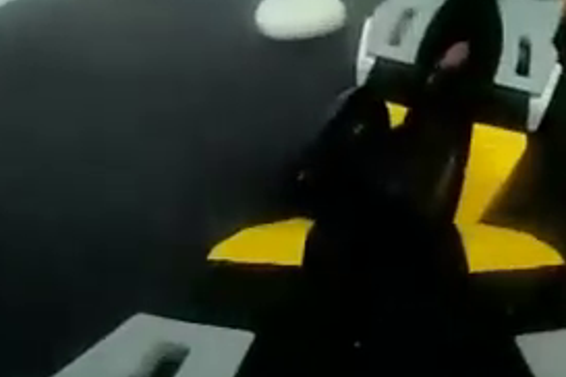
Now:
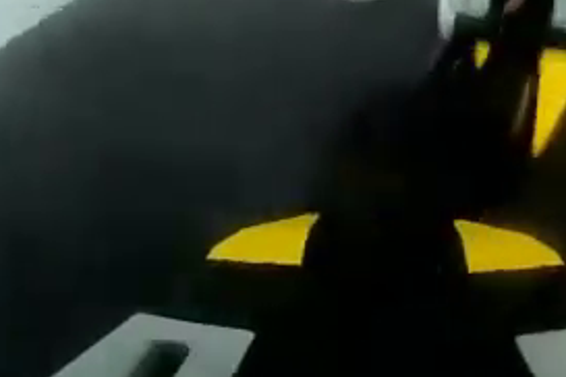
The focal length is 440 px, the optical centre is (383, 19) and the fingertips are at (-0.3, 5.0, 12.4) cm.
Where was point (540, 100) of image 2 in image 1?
[467, 178]
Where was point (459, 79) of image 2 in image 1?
[364, 141]
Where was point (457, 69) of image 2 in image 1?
[360, 132]
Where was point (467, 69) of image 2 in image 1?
[377, 130]
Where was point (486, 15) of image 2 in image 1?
[413, 64]
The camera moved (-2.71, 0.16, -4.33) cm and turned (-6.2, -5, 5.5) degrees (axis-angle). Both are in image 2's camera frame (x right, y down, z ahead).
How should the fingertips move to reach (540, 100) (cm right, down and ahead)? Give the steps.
Match in image 1: (467, 178)
Lens distortion: too large to triangulate
Depth ≈ 18.1 cm
Right of the camera ≈ 6.8 cm
Down from the camera ≈ 3.5 cm
From the fingertips = (right, down, depth) - fingertips = (6.8, 3.5, 18.1) - (-0.3, 5.0, 12.4) = (7.1, -1.5, 5.7) cm
If I closed now, would that point be between the fingertips? no
